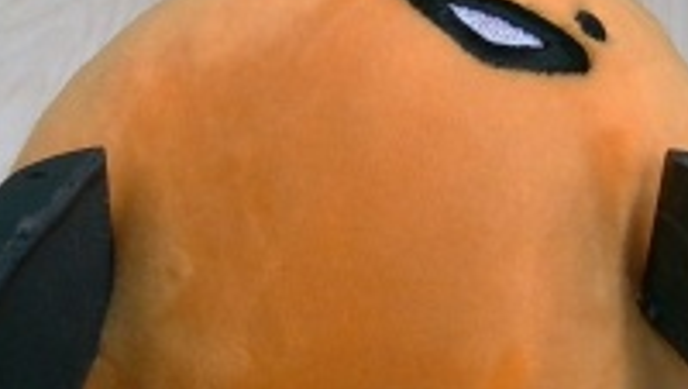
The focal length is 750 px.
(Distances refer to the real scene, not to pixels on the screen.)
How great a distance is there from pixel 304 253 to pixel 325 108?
17mm

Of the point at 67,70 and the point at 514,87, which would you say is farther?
the point at 67,70

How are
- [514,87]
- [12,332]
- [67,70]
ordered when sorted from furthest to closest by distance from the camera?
[67,70]
[514,87]
[12,332]

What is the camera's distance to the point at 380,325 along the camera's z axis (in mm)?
81

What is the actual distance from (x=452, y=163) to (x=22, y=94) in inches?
7.01

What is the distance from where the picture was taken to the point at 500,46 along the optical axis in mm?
92

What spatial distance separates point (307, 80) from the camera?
0.289ft

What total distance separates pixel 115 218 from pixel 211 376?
0.078 feet

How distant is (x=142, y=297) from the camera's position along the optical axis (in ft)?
0.29

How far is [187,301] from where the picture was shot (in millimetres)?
86

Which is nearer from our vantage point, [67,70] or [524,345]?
[524,345]

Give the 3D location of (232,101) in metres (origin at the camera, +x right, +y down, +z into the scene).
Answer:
(-0.014, -0.011, 0.090)

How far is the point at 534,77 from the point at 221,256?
43mm

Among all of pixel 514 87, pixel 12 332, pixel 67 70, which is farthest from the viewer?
pixel 67 70

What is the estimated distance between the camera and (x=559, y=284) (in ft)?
0.28

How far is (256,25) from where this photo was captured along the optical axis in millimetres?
94

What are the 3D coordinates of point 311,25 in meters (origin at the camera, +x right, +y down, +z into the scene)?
(-0.004, -0.021, 0.092)

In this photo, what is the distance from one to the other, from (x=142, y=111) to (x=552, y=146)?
5.1 centimetres

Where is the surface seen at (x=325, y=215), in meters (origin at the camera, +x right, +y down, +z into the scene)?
(-0.002, 0.002, 0.083)

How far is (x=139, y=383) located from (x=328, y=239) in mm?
27

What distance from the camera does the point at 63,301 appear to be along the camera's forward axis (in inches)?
3.06

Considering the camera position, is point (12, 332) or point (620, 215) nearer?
point (12, 332)

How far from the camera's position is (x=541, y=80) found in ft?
0.30
